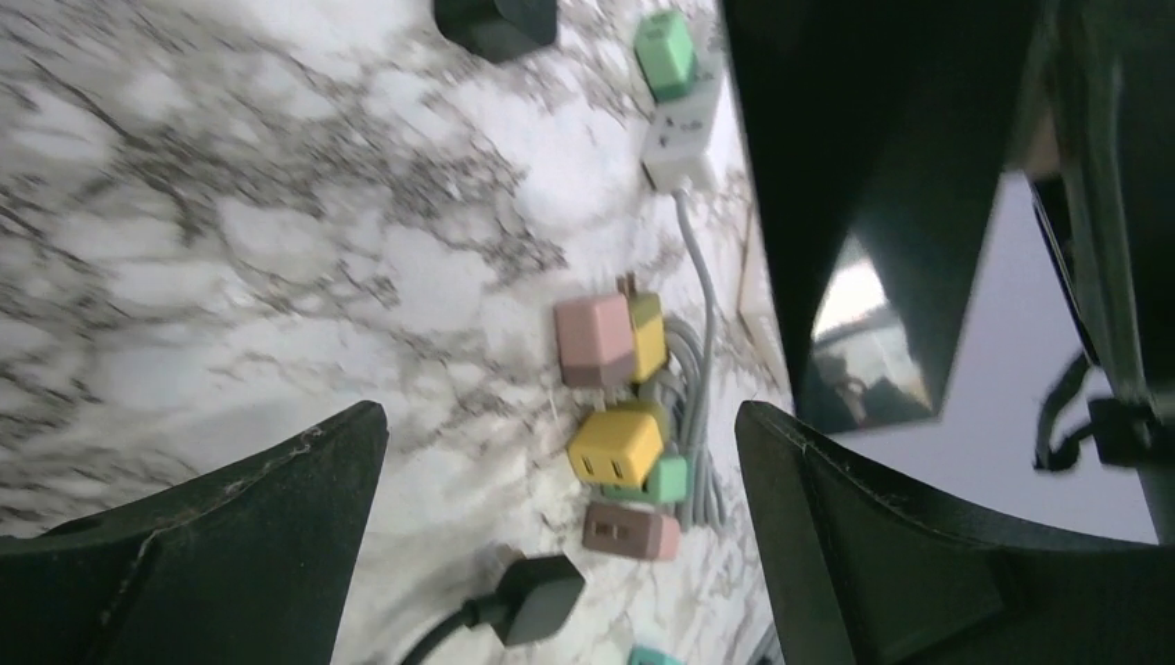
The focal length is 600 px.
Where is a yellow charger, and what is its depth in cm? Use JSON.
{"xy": [618, 444], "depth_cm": 31.1}
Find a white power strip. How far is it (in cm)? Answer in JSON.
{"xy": [692, 137], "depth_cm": 39.8}
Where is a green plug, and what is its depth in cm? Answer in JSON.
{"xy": [667, 56], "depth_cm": 39.9}
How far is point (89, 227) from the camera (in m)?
0.144
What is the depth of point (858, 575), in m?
0.085
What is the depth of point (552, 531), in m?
0.314
